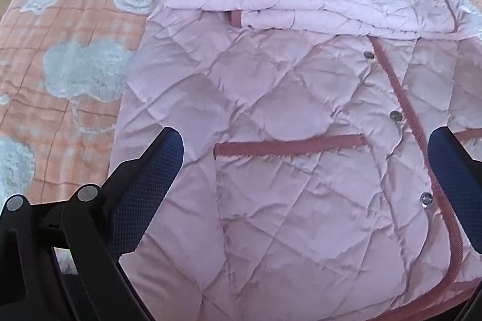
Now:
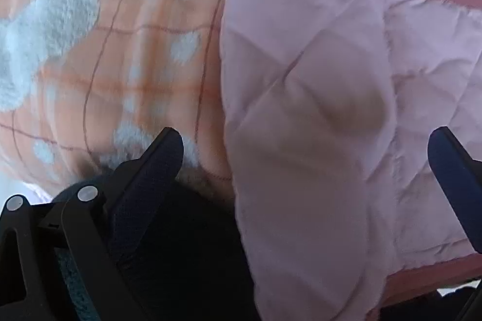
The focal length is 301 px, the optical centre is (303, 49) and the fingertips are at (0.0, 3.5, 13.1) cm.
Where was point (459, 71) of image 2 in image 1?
[274, 214]
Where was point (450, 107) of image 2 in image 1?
[266, 240]
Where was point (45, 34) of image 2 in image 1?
[2, 181]
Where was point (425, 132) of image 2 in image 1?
[247, 257]
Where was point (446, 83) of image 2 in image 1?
[262, 224]
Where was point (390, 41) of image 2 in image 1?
[220, 194]
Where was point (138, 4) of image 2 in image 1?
[59, 164]
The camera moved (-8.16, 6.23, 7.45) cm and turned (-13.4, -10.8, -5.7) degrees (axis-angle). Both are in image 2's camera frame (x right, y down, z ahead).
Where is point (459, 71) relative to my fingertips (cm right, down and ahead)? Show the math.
Match in image 1: (274, 214)
Lens distortion: too large to triangulate
Estimated depth ≈ 16.0 cm
Right of the camera ≈ 9.2 cm
Down from the camera ≈ 1.3 cm
From the fingertips = (right, down, depth) − fingertips = (9.2, 1.3, 16.0) − (0.0, 3.5, 13.1) = (9.2, -2.2, 2.9) cm
Between the fingers? no
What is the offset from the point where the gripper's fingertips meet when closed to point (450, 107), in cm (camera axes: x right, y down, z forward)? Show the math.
Match in image 1: (266, 240)
Lens distortion: too large to triangulate
Estimated depth ≈ 15.0 cm
Right of the camera ≈ 8.1 cm
Down from the camera ≈ 3.2 cm
From the fingertips = (right, down, depth) − fingertips = (8.1, 3.2, 15.0) − (0.0, 3.5, 13.1) = (8.1, -0.3, 1.9) cm
Between the fingers? no
